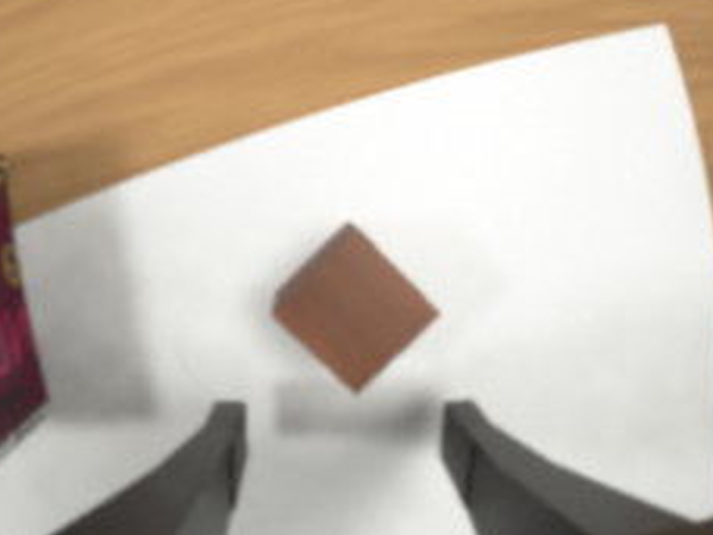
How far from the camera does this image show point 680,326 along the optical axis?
158 millimetres

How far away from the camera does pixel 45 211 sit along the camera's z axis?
0.13 metres

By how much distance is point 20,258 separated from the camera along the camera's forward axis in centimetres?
13.3

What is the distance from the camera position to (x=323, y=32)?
135 mm

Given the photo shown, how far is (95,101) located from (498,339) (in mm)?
134

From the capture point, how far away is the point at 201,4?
130mm

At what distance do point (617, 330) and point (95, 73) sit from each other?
0.572 feet

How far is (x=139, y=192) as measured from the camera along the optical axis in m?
0.13

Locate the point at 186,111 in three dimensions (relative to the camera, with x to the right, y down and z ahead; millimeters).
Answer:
(-46, -42, 134)

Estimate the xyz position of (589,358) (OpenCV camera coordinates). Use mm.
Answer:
(74, 28, 155)

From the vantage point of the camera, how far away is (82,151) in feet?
0.43

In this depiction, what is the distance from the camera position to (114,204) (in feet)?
0.44

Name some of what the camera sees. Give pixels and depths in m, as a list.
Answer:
- block (351,308): 0.117 m
